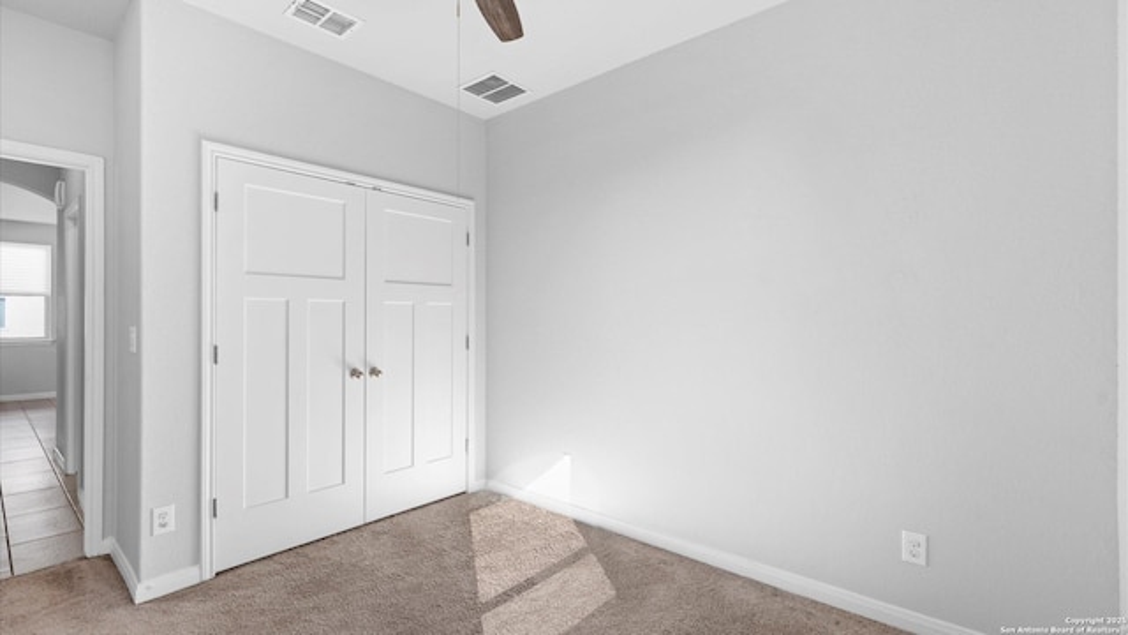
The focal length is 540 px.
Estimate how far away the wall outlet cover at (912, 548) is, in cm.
202.0
